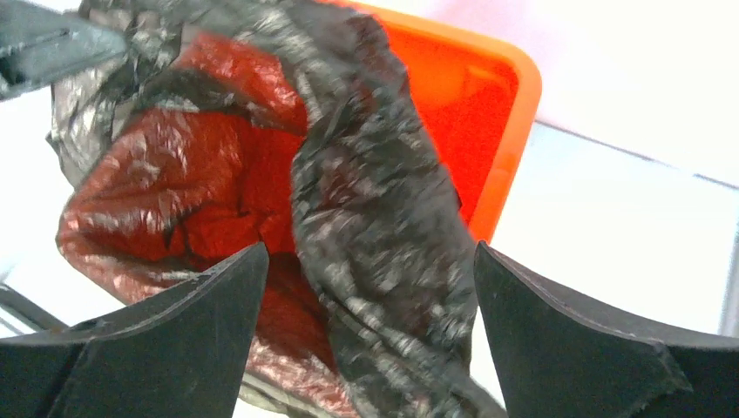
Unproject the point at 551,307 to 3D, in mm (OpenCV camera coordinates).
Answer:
(41, 23, 85)

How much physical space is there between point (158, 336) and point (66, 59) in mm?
283

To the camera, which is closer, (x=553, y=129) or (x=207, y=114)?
(x=207, y=114)

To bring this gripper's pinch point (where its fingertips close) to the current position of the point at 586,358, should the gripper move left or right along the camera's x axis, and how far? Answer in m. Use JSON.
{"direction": "right", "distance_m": 0.042}

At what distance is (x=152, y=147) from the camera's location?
0.313m

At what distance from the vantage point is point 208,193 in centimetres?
33.9

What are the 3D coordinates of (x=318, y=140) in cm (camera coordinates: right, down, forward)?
(-2.6, -3.3, 18.1)

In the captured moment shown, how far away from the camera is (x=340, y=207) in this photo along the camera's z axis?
187 mm

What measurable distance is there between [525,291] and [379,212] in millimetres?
95

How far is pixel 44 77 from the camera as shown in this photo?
0.255m

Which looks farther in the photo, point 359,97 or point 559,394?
point 359,97

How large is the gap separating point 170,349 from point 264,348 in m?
0.166

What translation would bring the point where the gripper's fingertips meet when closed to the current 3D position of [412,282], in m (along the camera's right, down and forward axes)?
(0.021, 0.018, 0.031)

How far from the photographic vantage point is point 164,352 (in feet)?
0.246

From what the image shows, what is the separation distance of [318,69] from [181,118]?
22.3cm

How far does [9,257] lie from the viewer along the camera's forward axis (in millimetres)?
718

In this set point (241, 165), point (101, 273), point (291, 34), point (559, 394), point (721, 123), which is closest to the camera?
point (559, 394)

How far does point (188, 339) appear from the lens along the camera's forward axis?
85mm

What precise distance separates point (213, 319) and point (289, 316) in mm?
168

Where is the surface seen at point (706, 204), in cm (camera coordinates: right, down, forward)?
(56.0, -0.8, 62.3)

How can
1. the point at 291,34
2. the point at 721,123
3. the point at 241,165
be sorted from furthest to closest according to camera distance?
the point at 721,123 → the point at 241,165 → the point at 291,34

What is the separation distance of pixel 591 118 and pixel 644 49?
155 millimetres

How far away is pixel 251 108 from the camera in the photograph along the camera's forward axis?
1.218ft

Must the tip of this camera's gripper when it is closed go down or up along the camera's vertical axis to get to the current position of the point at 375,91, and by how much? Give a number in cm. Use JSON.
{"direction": "up", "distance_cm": 7.2}

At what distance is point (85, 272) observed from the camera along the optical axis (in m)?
0.273

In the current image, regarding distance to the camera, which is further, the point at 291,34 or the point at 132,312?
the point at 291,34

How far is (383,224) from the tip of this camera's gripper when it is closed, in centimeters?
3.6
